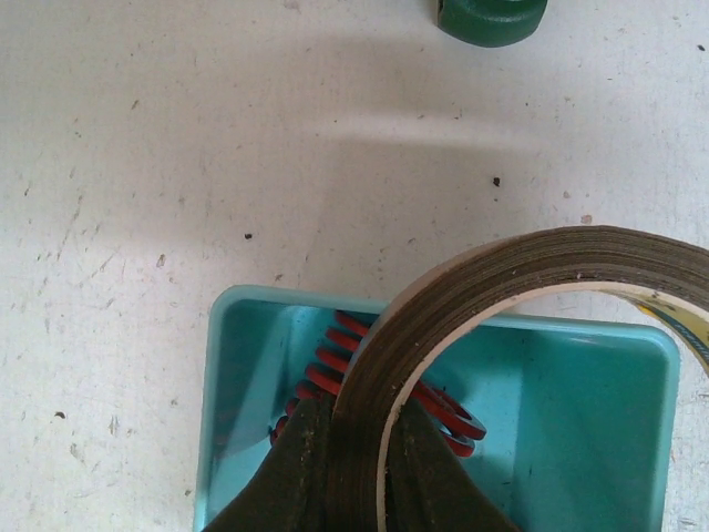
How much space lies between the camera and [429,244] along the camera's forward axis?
169 mm

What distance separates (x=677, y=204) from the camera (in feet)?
0.554

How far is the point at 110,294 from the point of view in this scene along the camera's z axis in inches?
6.69

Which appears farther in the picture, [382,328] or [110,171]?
[110,171]

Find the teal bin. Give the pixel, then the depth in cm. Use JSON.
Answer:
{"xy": [576, 421], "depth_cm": 12.8}

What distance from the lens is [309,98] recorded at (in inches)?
6.67

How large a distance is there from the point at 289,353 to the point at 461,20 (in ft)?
0.452

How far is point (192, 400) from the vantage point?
16.9 centimetres

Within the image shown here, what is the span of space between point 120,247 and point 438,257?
0.126 m

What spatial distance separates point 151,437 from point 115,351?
0.037 meters

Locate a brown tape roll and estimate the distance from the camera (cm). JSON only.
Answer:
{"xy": [531, 259], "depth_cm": 7.7}

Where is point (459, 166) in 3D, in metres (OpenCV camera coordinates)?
(0.038, -0.041, 0.169)

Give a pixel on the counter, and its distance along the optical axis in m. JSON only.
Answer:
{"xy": [222, 144], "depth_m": 0.170}

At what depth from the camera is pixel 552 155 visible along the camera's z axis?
169mm

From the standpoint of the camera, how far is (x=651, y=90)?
169 millimetres

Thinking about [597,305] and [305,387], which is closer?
[305,387]

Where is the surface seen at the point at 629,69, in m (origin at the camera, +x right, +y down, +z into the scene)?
(0.106, -0.080, 0.169)

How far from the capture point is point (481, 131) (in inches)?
6.67

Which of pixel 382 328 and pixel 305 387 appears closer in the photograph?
pixel 382 328

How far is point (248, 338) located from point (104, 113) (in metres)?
0.121
